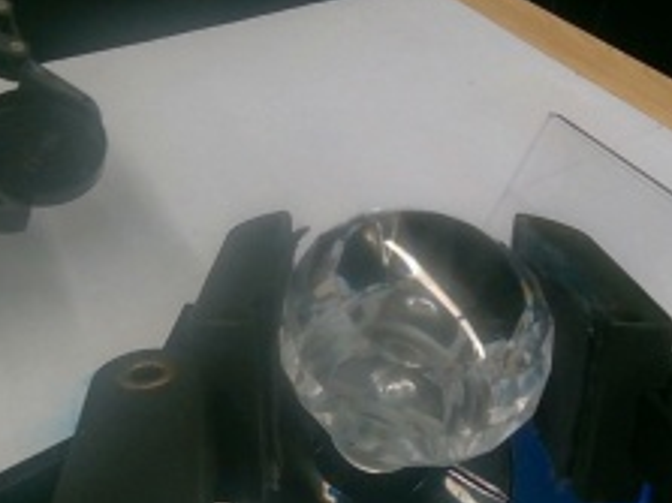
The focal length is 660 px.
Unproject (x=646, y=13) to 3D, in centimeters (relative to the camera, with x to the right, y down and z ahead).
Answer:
(68.2, -52.4, 141.8)

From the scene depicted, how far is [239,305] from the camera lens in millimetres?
79

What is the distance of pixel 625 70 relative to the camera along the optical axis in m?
0.540

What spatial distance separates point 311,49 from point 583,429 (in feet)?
1.515

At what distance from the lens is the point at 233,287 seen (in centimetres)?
8.3

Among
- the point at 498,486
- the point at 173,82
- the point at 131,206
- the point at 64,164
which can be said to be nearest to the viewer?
the point at 498,486

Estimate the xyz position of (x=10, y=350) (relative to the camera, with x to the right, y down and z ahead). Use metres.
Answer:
(-0.145, 0.044, 0.293)

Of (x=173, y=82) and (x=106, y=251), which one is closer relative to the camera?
(x=106, y=251)

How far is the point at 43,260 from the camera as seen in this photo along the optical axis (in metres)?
0.334

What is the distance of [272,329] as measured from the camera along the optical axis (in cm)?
8.2

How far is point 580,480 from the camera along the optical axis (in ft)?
0.264

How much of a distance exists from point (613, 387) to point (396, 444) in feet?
0.086

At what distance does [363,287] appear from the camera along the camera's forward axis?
0.279ft

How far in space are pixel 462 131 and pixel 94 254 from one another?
0.797ft

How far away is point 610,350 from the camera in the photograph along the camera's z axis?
7.4cm

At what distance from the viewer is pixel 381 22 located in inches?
21.35

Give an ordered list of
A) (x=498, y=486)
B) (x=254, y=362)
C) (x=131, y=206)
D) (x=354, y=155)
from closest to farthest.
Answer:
(x=254, y=362)
(x=498, y=486)
(x=131, y=206)
(x=354, y=155)

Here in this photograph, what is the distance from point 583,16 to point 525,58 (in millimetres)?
1077

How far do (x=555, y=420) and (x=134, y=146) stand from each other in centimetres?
36.5

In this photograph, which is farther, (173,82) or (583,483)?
(173,82)

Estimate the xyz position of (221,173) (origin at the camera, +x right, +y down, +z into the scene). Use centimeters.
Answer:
(-6.8, -4.6, 39.0)

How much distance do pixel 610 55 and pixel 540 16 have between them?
8.3cm

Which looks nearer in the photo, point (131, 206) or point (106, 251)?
point (106, 251)
